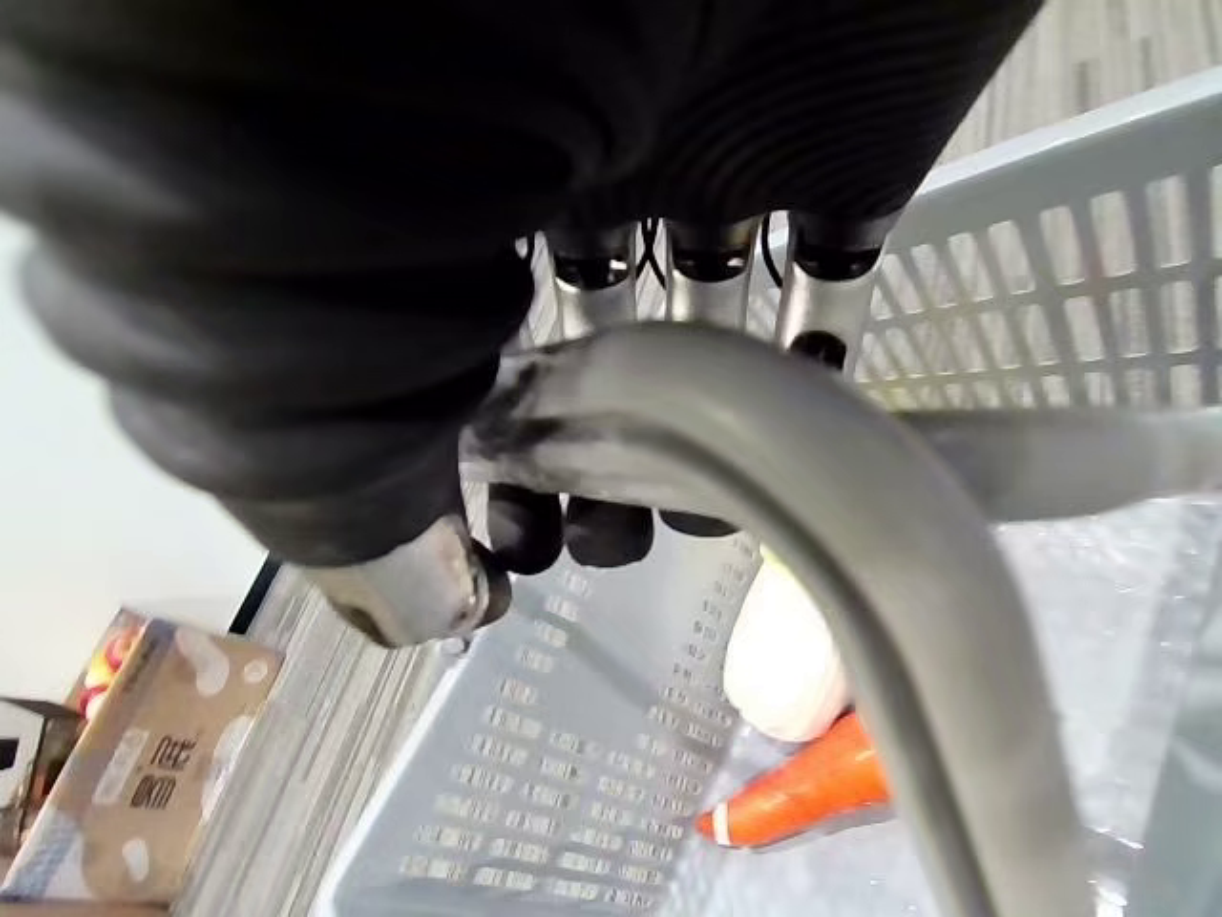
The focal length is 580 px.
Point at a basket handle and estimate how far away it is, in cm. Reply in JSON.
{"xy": [804, 461], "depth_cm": 6.7}
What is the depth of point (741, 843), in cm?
31.2
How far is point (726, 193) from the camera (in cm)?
8.4
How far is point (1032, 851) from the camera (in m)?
0.071
